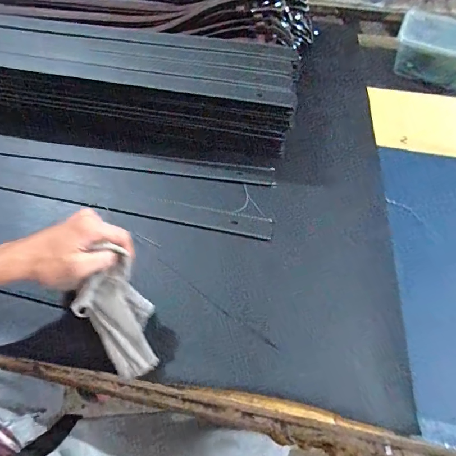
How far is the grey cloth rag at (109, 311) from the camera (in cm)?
38.6
